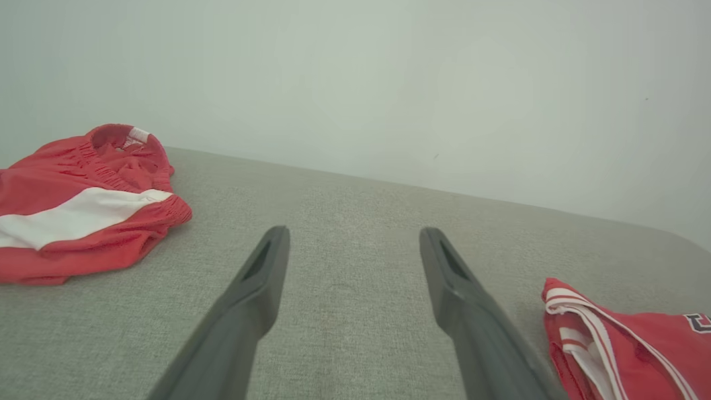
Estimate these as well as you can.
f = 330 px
1. Check if pixel [255, 167] is closer to camera than the jersey near [658, 368]. True or false?
false
2. Check whether pixel [526, 193] lies at a greater depth than pixel [115, 182]. True or false?
true
3. Could you figure out which of pixel [152, 263] and pixel [398, 25] is farther away?
pixel [398, 25]
4. What's the depth of pixel [50, 84] in this frame?
about 53.8 centimetres
5. Tell me the distance from the viewpoint to pixel [322, 121].
about 61.3 centimetres
